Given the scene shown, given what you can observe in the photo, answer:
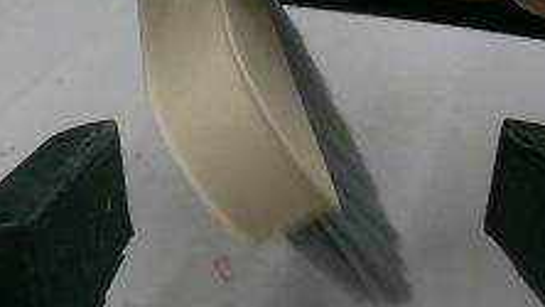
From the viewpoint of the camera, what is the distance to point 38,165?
89mm

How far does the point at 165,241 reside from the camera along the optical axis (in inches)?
10.32

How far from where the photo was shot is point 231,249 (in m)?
0.256

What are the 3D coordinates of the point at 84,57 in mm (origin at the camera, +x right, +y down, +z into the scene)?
(-138, -70, 399)

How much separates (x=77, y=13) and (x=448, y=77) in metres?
0.302

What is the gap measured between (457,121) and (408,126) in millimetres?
31

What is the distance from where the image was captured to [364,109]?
338mm

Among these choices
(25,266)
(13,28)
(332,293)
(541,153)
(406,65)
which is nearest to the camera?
(25,266)

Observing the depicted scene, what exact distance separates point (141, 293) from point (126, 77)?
0.607 feet

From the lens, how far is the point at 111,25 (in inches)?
17.18

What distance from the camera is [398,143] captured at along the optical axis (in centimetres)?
31.0

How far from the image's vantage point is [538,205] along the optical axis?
0.094 m

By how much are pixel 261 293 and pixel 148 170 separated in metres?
0.107

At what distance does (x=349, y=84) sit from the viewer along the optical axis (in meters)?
0.360

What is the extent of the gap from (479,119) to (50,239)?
0.296 m

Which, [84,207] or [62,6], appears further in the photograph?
[62,6]

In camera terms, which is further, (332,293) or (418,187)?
(418,187)

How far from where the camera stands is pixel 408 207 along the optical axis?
0.893ft

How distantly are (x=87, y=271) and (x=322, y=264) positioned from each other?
158 millimetres

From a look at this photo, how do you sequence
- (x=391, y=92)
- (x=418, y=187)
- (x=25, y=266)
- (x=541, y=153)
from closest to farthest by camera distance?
(x=25, y=266), (x=541, y=153), (x=418, y=187), (x=391, y=92)

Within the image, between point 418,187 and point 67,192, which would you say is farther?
point 418,187

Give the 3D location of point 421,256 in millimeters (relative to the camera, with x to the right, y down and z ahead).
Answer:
(70, 49, 248)

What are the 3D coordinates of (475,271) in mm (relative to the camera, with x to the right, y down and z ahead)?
(93, 54, 240)
